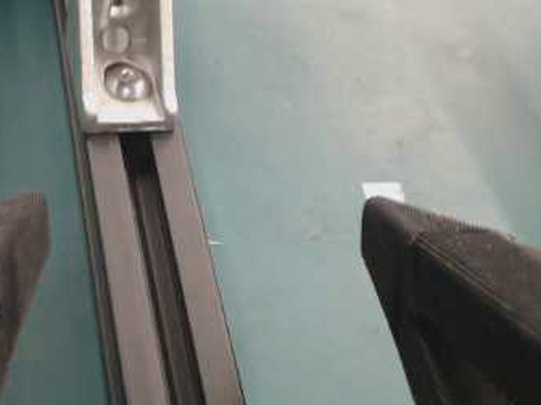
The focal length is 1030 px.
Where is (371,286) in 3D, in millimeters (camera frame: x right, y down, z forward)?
(23, 19, 235)

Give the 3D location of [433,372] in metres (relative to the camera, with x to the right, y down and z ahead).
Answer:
(0.021, 0.022, 0.138)

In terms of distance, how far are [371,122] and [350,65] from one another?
2.2cm

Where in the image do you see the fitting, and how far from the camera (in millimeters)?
(126, 34), 208 millimeters

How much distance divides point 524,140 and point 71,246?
129mm

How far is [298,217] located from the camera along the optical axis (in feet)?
0.799

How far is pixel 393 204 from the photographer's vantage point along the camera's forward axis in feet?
0.513

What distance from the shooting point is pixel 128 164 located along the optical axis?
195 mm

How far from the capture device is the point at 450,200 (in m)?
0.260

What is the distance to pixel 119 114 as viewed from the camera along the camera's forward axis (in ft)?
0.641

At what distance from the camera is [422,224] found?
5.69 inches

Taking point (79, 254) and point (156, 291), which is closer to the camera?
point (156, 291)

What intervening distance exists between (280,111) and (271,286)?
0.188 feet

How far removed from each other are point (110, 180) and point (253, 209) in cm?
5.9

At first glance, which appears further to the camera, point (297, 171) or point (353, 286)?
point (297, 171)

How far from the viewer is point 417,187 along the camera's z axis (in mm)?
260

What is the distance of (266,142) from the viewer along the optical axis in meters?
0.258

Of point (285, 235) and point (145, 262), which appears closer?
point (145, 262)
